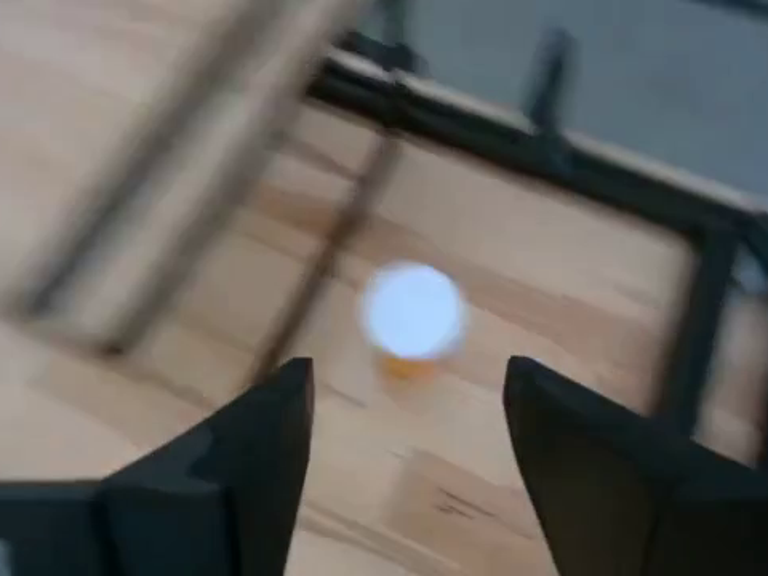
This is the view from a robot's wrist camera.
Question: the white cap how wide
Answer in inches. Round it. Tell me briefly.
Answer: Just about 2 inches.

